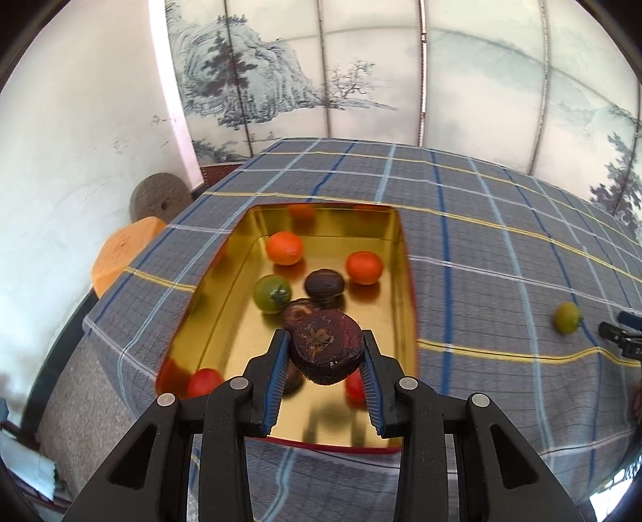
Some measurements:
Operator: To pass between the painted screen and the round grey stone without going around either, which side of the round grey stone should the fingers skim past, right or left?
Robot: right
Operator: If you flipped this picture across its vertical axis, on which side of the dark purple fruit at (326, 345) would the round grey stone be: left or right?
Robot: right
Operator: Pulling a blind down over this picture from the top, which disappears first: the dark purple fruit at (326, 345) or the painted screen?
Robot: the painted screen
